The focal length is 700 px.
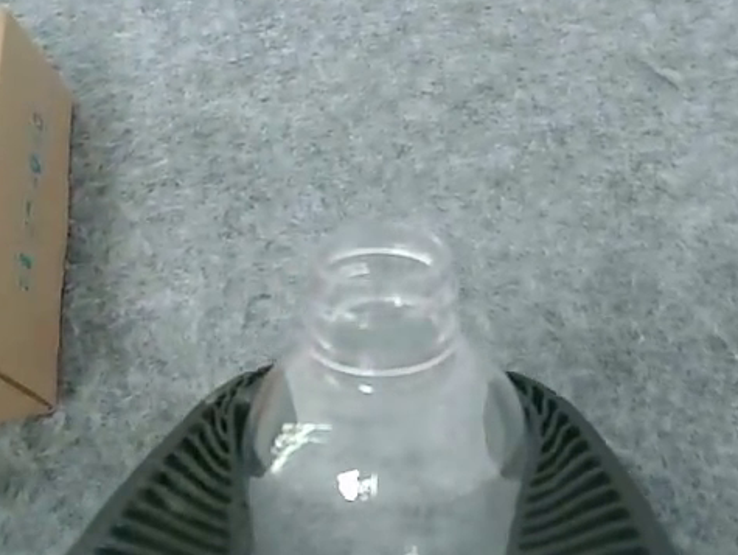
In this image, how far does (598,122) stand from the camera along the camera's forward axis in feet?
0.88

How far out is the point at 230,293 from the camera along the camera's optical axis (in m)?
0.26

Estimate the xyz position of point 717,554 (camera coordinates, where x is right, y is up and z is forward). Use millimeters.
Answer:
(97, -77, 191)

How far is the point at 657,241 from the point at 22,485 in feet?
0.76

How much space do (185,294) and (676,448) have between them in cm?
17.8

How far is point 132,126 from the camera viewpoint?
31.6 centimetres

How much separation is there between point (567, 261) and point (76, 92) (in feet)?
0.77

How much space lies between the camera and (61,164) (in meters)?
0.30

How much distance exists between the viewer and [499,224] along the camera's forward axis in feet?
0.84

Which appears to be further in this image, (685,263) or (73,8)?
(73,8)

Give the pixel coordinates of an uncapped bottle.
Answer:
(376,442)

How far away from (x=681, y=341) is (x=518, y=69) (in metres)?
0.13

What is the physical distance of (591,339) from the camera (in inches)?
8.94

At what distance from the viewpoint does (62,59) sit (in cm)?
34.5

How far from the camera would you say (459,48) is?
0.30 metres

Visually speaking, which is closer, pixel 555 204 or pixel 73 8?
pixel 555 204

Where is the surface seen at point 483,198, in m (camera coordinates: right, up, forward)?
(0.043, 0.030, 0.262)
